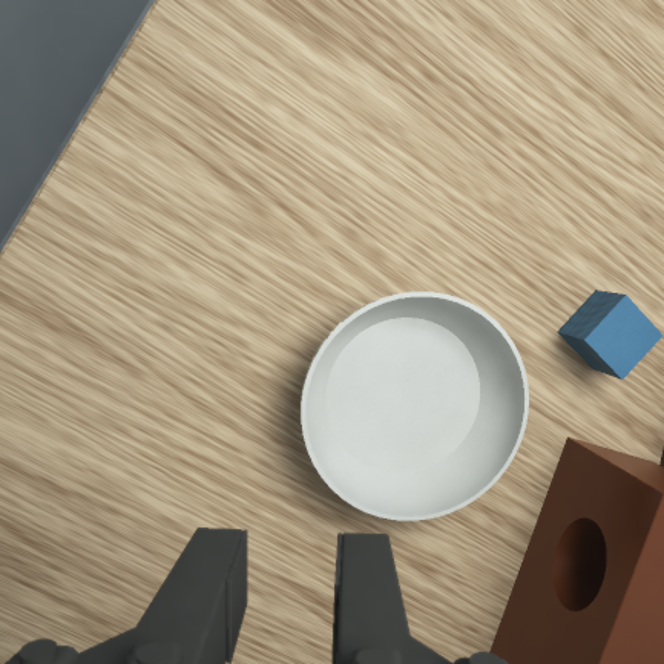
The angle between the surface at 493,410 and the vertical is 36°.
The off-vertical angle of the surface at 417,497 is 25°.
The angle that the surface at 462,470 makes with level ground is 58°.
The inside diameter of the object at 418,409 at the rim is 107 millimeters.
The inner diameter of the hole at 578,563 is 45 millimeters.
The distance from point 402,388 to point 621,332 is 113 millimeters.
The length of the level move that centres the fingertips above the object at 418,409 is 77 millimeters.
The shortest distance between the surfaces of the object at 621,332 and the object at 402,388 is 36 millimeters.
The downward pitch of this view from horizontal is 79°.
